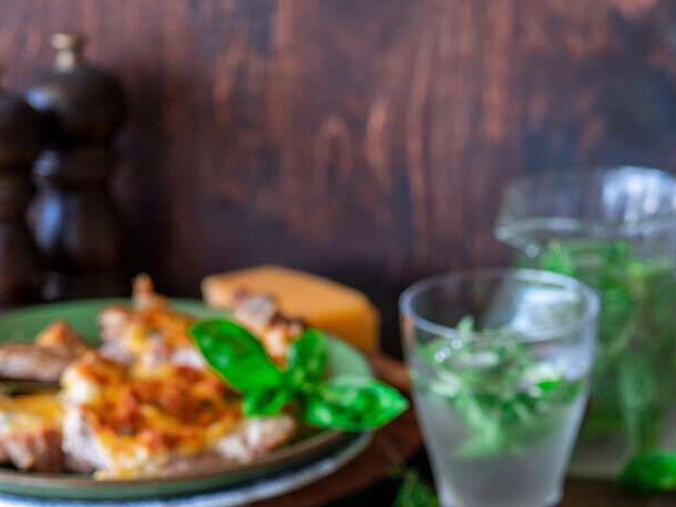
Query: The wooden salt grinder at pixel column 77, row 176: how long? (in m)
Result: ~0.179m.
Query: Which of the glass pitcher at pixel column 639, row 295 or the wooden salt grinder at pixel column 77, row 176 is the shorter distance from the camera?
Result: The glass pitcher.
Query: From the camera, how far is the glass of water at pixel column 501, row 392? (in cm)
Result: ~108.3cm.
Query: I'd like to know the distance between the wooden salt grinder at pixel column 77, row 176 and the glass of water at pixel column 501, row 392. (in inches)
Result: ~16.9in.
